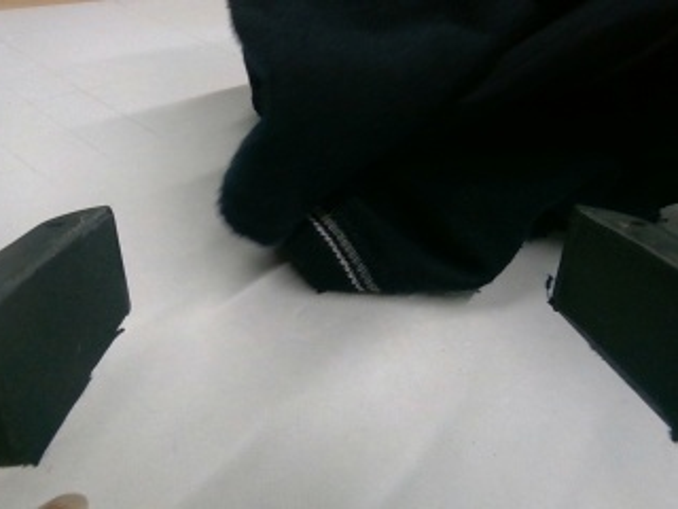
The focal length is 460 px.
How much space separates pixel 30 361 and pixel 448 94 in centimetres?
13.5

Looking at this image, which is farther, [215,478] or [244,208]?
[244,208]

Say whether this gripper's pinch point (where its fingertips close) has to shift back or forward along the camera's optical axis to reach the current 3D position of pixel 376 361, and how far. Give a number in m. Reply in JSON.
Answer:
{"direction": "forward", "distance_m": 0.041}

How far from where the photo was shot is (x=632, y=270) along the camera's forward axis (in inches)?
2.66

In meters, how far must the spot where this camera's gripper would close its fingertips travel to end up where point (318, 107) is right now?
0.05

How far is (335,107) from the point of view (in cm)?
14.1

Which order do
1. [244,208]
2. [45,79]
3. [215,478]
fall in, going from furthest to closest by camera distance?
[45,79] > [244,208] > [215,478]

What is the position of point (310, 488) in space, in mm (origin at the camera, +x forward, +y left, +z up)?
(116, 7, -59)

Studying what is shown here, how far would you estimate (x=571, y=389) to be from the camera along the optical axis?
156mm

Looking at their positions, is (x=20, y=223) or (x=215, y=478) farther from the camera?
(x=20, y=223)

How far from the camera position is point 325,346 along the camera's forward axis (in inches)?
5.91

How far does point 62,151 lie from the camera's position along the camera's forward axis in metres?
0.21

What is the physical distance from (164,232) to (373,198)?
0.08 meters

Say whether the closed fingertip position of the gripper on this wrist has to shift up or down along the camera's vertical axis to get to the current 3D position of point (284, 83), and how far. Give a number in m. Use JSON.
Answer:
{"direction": "up", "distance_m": 0.047}

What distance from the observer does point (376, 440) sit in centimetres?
12.9

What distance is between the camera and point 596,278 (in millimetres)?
72

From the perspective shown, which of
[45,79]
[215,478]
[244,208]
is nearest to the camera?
[215,478]

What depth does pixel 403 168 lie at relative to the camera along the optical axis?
170 millimetres

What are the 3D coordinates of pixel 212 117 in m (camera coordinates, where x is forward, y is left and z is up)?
(0.255, 0.071, 0.077)

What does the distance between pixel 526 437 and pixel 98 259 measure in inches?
4.98

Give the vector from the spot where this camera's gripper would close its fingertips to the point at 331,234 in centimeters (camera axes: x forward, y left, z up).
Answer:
(6.0, 0.3, 0.3)

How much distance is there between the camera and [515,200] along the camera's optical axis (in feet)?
0.58

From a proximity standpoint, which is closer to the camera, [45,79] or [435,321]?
[435,321]

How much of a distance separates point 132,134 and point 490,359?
0.20 m

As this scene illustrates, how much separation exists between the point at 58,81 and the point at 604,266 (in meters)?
0.29

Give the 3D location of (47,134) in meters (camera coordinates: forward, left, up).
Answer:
(0.216, 0.141, 0.058)

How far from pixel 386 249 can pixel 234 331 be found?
0.06 metres
